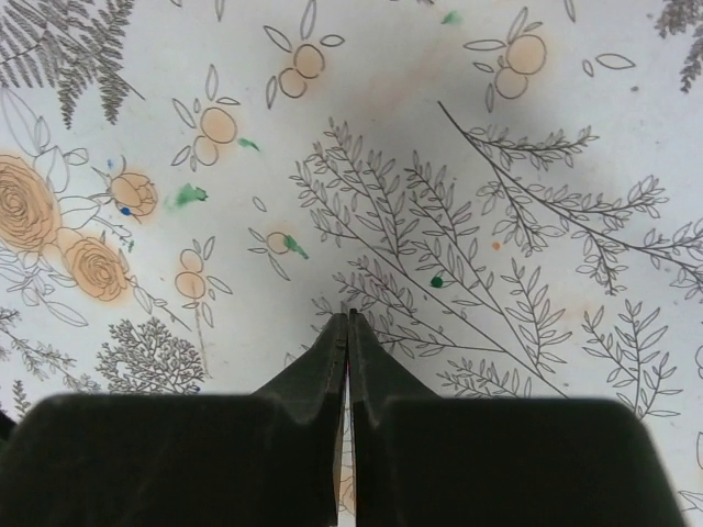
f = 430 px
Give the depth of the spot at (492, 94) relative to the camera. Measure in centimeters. 12.0
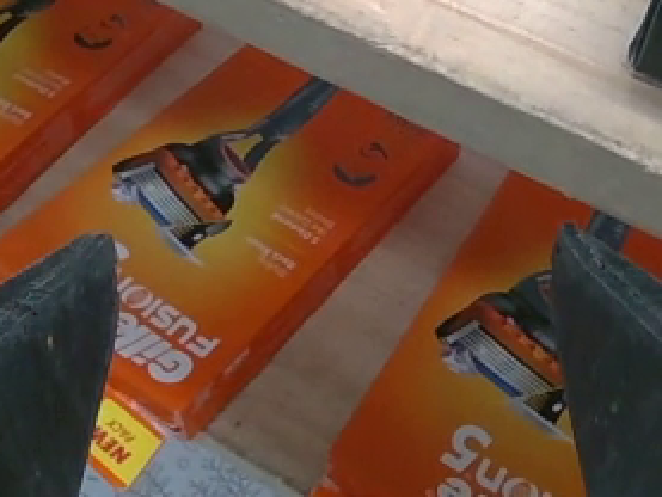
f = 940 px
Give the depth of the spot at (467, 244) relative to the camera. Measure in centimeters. 36.0
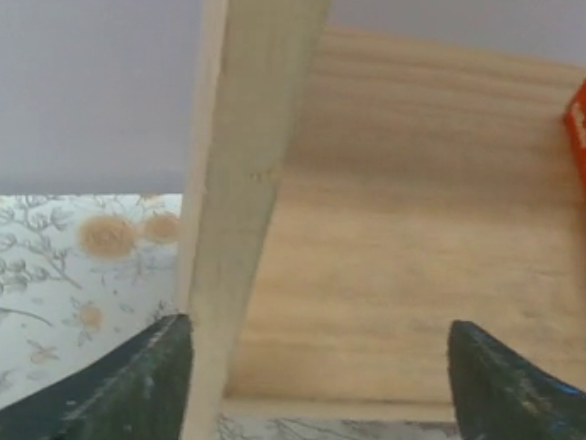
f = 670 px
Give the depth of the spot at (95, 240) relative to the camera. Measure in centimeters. 48.7
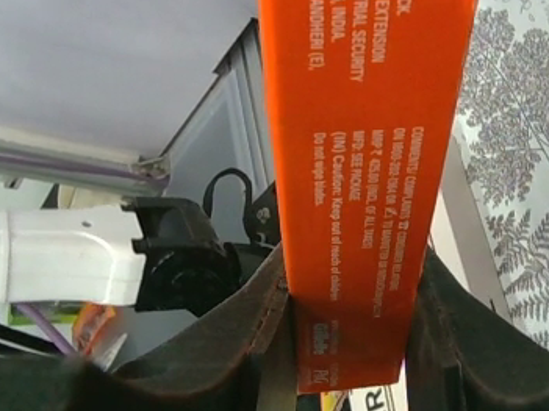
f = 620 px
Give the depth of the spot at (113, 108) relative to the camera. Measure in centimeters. 79.0
